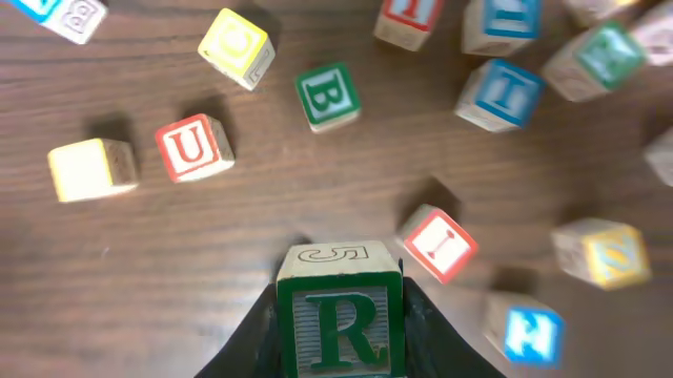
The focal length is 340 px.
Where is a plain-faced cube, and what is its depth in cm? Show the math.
Pixel: (92, 164)
Edges: (86, 141), (99, 196)
Size in the image = √((99 - 86)² + (196 - 141)²) = 57 px
Real size ≈ 3.2 cm
Distance from the camera = focal length · real size / size in the image = 340 · 3.2 / 57 = 19.1 cm
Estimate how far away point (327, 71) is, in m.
0.19
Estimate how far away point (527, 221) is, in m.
0.23
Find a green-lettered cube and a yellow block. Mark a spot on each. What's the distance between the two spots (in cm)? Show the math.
Green-lettered cube: pixel (330, 101), depth ≈ 19.3 cm
Yellow block: pixel (615, 247), depth ≈ 19.7 cm
Difference across the image ≈ 18.6 cm
Depth difference = 19.7 - 19.3 = 0.4 cm
Distance = √(difference across the image² + depth difference²) = √(18.6² + 0.4²) = 18.6 cm
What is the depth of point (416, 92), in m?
0.22
